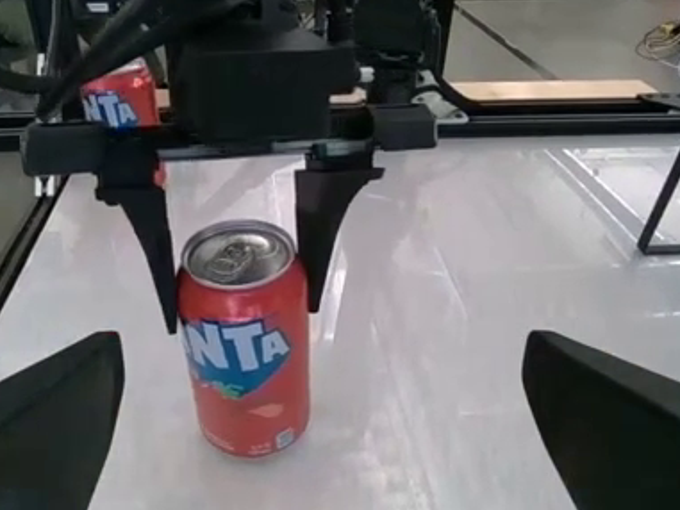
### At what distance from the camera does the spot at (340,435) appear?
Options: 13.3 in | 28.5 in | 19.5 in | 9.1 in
13.3 in

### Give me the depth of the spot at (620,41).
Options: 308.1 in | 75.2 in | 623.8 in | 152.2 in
152.2 in

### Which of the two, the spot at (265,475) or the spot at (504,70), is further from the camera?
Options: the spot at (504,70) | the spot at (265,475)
the spot at (504,70)

